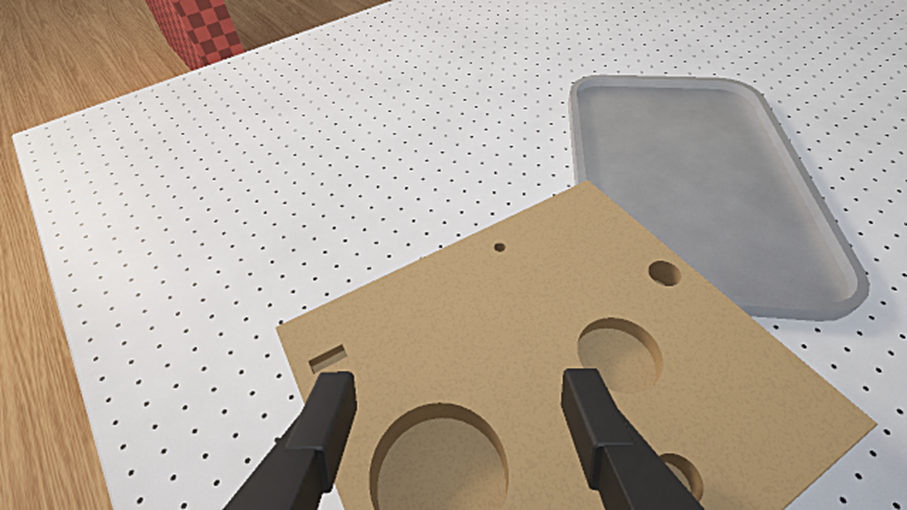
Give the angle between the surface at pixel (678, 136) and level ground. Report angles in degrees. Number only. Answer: 0
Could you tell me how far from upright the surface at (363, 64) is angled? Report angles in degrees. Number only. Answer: 90
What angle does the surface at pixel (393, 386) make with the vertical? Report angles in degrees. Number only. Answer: 90
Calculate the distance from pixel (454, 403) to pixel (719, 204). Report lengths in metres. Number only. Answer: 0.249
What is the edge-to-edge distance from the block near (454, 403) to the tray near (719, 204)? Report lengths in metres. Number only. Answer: 0.011
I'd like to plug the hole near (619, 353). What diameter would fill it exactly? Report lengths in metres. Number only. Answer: 0.028
